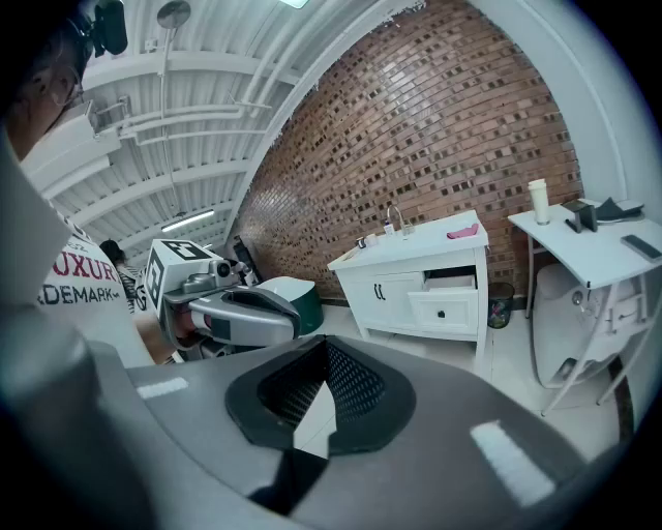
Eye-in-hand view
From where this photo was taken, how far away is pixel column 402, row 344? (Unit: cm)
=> 108.8 cm
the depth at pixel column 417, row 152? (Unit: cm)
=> 106.9 cm
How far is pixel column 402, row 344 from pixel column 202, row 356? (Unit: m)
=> 1.331 m
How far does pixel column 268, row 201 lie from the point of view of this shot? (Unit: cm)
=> 280.7 cm
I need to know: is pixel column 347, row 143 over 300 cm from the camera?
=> no
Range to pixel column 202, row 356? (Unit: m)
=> 0.122 m
